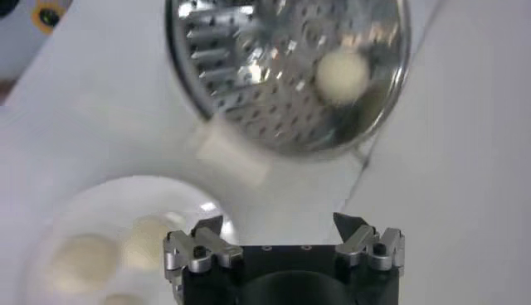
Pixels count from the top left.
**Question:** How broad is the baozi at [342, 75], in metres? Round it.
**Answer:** Approximately 0.07 metres

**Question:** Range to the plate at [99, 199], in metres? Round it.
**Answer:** Approximately 0.39 metres

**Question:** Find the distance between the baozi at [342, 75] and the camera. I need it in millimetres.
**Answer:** Approximately 353 millimetres

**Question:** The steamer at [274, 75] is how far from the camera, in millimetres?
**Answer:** Approximately 356 millimetres

